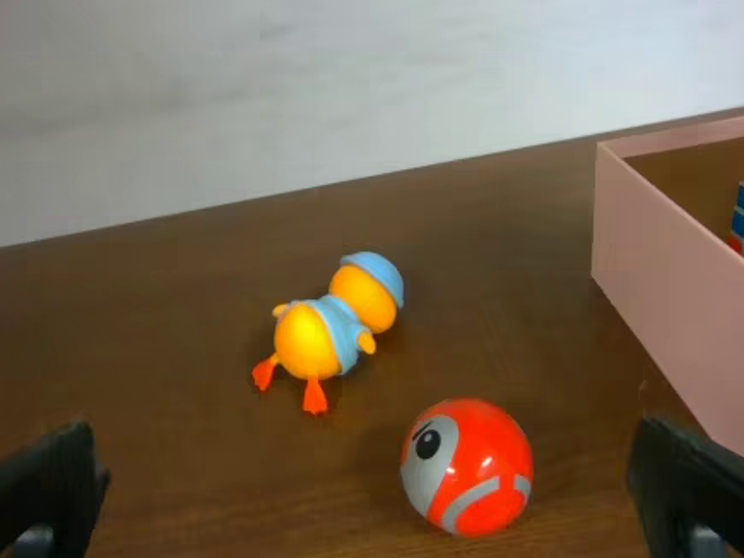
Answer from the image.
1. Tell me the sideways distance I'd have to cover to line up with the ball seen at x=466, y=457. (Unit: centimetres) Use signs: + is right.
3.9
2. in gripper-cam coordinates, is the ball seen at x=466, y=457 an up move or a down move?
down
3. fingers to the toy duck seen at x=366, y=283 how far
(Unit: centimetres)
27.8
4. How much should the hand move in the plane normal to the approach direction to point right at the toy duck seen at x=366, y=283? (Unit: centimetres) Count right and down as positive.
-0.3, 11.1
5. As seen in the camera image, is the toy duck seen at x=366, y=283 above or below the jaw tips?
above
